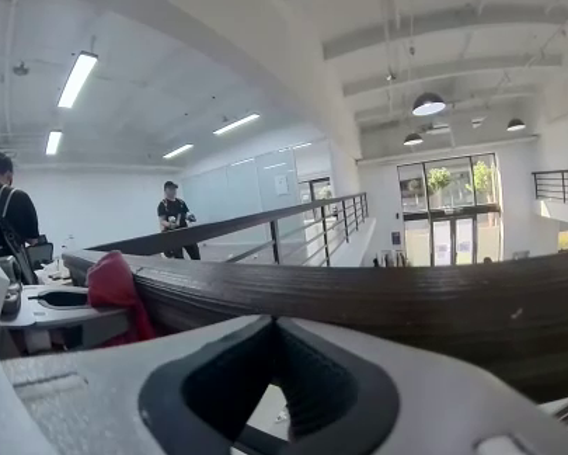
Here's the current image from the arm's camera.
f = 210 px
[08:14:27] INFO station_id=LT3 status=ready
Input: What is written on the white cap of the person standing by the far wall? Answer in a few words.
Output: The cap is dark, not white.
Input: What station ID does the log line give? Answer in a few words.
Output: LT3
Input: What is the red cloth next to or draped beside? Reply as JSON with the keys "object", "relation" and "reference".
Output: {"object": "red cloth", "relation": "next to", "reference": "dark railing"}
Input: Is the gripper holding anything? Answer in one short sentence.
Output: No, the gripper doesn't appear to be holding anything.
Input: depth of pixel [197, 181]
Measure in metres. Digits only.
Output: 6.21
